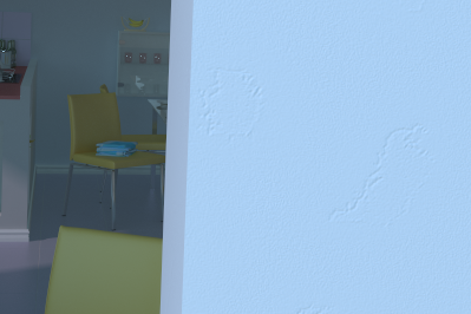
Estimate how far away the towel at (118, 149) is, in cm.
596.4
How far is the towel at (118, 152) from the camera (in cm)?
596.6
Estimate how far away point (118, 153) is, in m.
5.952
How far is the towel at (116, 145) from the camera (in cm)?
596.6
